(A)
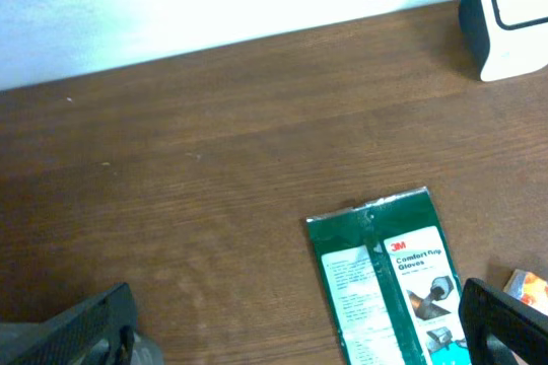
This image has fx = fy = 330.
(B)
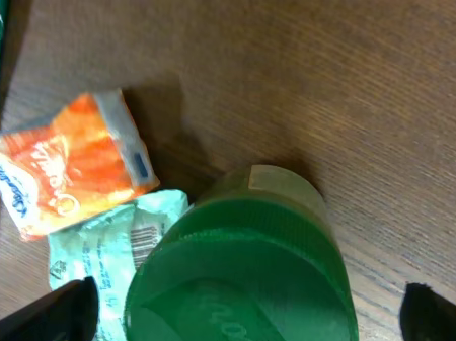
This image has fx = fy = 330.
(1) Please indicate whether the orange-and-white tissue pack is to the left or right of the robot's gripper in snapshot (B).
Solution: left
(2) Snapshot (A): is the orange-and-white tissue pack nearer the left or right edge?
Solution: right
